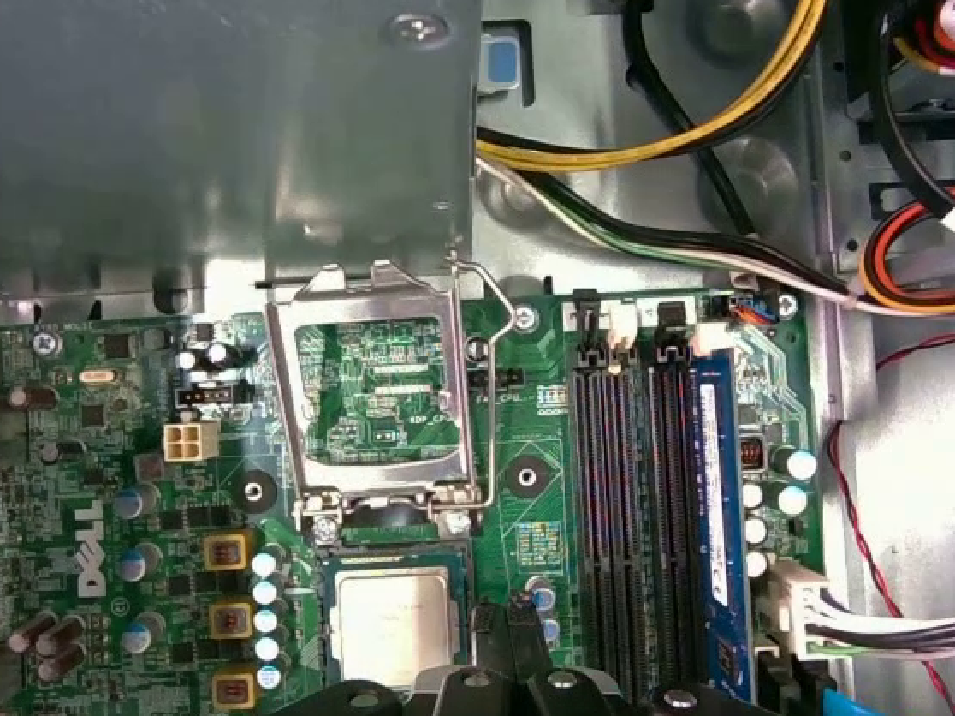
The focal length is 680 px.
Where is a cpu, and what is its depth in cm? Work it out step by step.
Location: (396, 626)
Opposite edges: (332, 631), (448, 625)
Size in pixels = sqrt((448 - 332)^2 + (631 - 625)^2) = 116 px
Actual size: about 3.1 cm
Depth = focal length * actual size / size in pixels = 680 * 3.1 / 116 = 18.2 cm
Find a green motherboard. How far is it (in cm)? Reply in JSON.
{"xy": [127, 513], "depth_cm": 17.7}
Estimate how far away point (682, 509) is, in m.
0.18
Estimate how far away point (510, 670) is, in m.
0.12
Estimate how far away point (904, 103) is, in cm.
18.6
